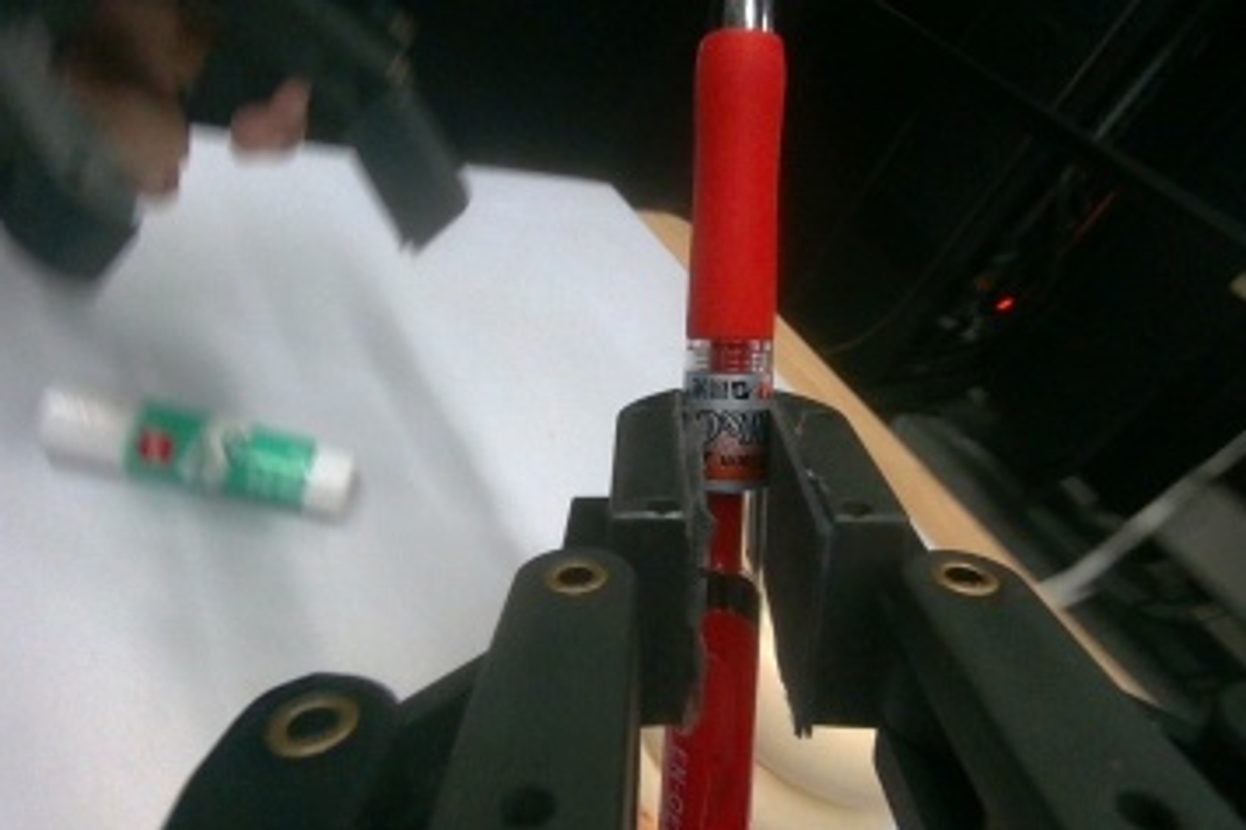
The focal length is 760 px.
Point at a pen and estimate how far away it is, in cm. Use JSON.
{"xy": [740, 54], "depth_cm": 9.9}
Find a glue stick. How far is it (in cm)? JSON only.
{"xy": [162, 443], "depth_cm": 25.1}
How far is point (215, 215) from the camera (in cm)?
38.4
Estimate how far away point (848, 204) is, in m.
1.523
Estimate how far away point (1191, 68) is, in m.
1.722
